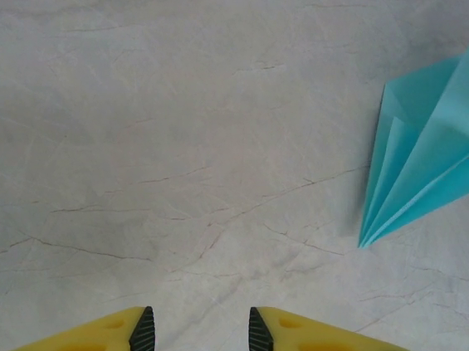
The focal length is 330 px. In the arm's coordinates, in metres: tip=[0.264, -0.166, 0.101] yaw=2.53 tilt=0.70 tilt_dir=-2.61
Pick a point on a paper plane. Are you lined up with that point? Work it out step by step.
Paper plane: pixel (419, 174)
Where the gripper would land if lowered vertically: (147, 293)
Error right in the picture ≈ 0.163 m
Error up in the picture ≈ 0.068 m
Picture right, in the arm's axes = (cos(yaw), sin(yaw)) = (cos(2.53), sin(2.53)) = (-0.819, 0.574)
Picture up, in the arm's axes = (-sin(yaw), cos(yaw)) = (-0.574, -0.819)
Move = error right × picture right + error up × picture up = 0.163 × (-0.819, 0.574) + 0.068 × (-0.574, -0.819) = (-0.173, 0.038) m
New position = tip + move = (0.264, -0.166) + (-0.173, 0.038) = (0.091, -0.128) m
Length of the move = √((-0.173)² + 0.038²) = 0.177 m
Lined up (within 0.02 m)? 0.177 ≥ 0.02, so no
